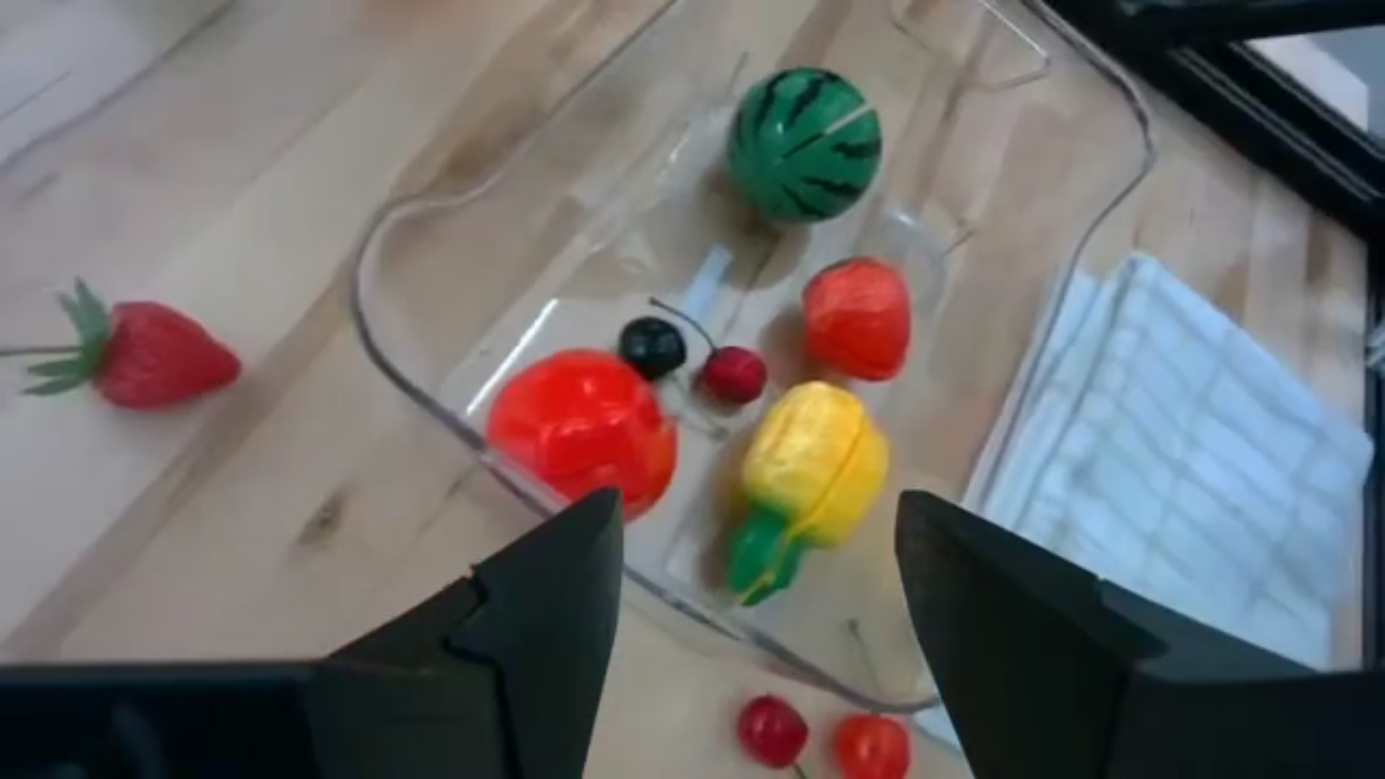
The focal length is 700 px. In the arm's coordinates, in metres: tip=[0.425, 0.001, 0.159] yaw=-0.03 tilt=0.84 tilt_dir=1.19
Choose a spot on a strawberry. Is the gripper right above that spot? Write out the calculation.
Strawberry: pixel (141, 355)
Where the gripper would land: (575, 622)
Offset right in the image: about -0.134 m
Offset up in the image: about 0.064 m
Image right, in the arm's axes = (cos(yaw), sin(yaw)) = (cos(-0.03), sin(-0.03)) = (1.000, -0.030)
Image up, in the arm's axes = (-sin(yaw), cos(yaw)) = (0.030, 1.000)
Move = offset right * image right + offset up * image up = -0.134 * (1.000, -0.030) + 0.064 * (0.030, 1.000) = (-0.132, 0.068) m
New position = tip + move = (0.425, 0.001) + (-0.132, 0.068) = (0.293, 0.069) m
Length of the move = sqrt((-0.132)^2 + 0.068^2) = 0.148 m
Lined up (within 0.02 m)? 0.148 >= 0.02, so no
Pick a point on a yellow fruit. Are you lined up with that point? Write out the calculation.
Yellow fruit: pixel (808, 459)
Where the gripper would land: (575, 622)
Offset right in the image: about 0.066 m
Offset up in the image: about 0.049 m
Image right, in the arm's axes = (cos(yaw), sin(yaw)) = (cos(-0.03), sin(-0.03)) = (1.000, -0.030)
Image up, in the arm's axes = (-sin(yaw), cos(yaw)) = (0.030, 1.000)
Move = offset right * image right + offset up * image up = 0.066 * (1.000, -0.030) + 0.049 * (0.030, 1.000) = (0.067, 0.047) m
New position = tip + move = (0.425, 0.001) + (0.067, 0.047) = (0.492, 0.048) m
Length of the move = sqrt(0.067^2 + 0.047^2) = 0.082 m
Lined up (within 0.02 m)? 0.082 >= 0.02, so no
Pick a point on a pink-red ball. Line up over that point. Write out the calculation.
Pink-red ball: pixel (578, 425)
Where the gripper would land: (575, 622)
Offset right in the image: about -0.014 m
Offset up in the image: about 0.046 m
Image right, in the arm's axes = (cos(yaw), sin(yaw)) = (cos(-0.03), sin(-0.03)) = (1.000, -0.030)
Image up, in the arm's axes = (-sin(yaw), cos(yaw)) = (0.030, 1.000)
Move = offset right * image right + offset up * image up = -0.014 * (1.000, -0.030) + 0.046 * (0.030, 1.000) = (-0.013, 0.046) m
New position = tip + move = (0.425, 0.001) + (-0.013, 0.046) = (0.412, 0.047) m
Length of the move = sqrt((-0.013)^2 + 0.046^2) = 0.048 m
Lined up before moving (within 0.02 m)? 0.048 >= 0.02, so no
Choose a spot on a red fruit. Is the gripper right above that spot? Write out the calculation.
Red fruit: pixel (858, 319)
Where the gripper would land: (575, 622)
Offset right in the image: about 0.091 m
Offset up in the image: about 0.108 m
Image right, in the arm's axes = (cos(yaw), sin(yaw)) = (cos(-0.03), sin(-0.03)) = (1.000, -0.030)
Image up, in the arm's axes = (-sin(yaw), cos(yaw)) = (0.030, 1.000)
Move = offset right * image right + offset up * image up = 0.091 * (1.000, -0.030) + 0.108 * (0.030, 1.000) = (0.094, 0.105) m
New position = tip + move = (0.425, 0.001) + (0.094, 0.105) = (0.519, 0.106) m
Length of the move = sqrt(0.094^2 + 0.105^2) = 0.141 m
Lined up (within 0.02 m)? 0.141 >= 0.02, so no
